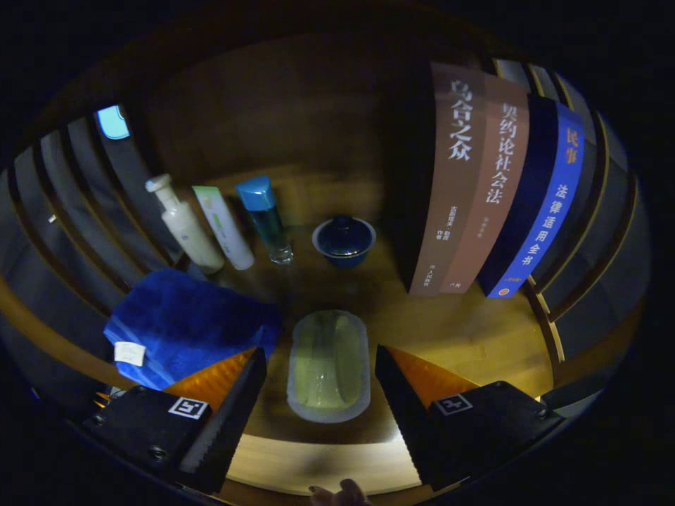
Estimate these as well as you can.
The pale soap dish seen at x=330, y=366 is at a depth of 18 cm.
Measured point to point, the blue towel seen at x=186, y=323 and the pale soap dish seen at x=330, y=366 are 14 cm apart.
The blue towel seen at x=186, y=323 lies at roughly 18 cm from the camera.
Of the spot at x=262, y=398 and the wooden countertop seen at x=463, y=338, the more distant from the viewpoint is the wooden countertop seen at x=463, y=338.
